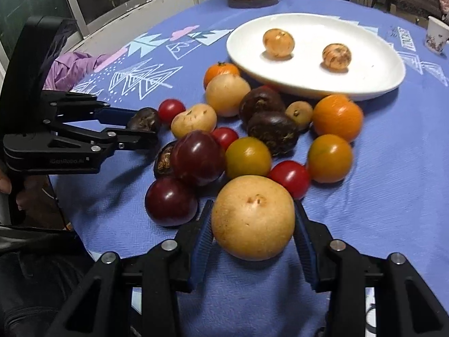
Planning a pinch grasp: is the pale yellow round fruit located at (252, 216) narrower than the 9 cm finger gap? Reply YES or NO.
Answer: YES
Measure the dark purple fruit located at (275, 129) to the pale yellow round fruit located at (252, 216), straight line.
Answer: 8.3 cm
